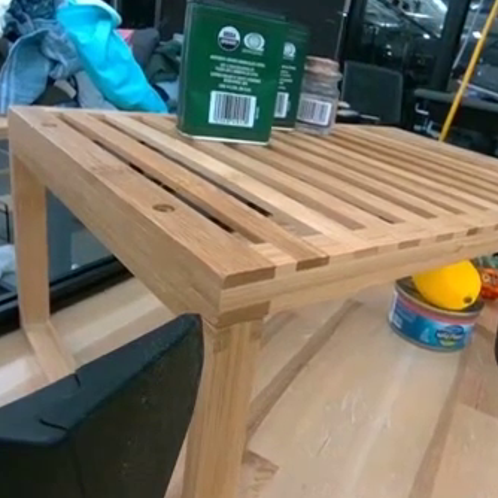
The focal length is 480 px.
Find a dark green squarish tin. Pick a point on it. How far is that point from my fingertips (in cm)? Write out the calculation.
Where the fingertips would meet: at (343, 340), depth ≈ 11.0 cm
Dark green squarish tin: at (233, 43), depth ≈ 28.6 cm
Forward = object depth - fingertip depth = 28.6 - 11.0 = 17.6 cm
Right of the fingertips ≈ -4.9 cm
Down from the fingertips ≈ -14.5 cm
Straight-line distance = √(forward² + right² + down²) = √(17.6² + (-4.9)² + (-14.5)²) = 23.3 cm
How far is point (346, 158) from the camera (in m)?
0.328
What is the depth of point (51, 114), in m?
0.302
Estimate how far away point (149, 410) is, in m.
0.078
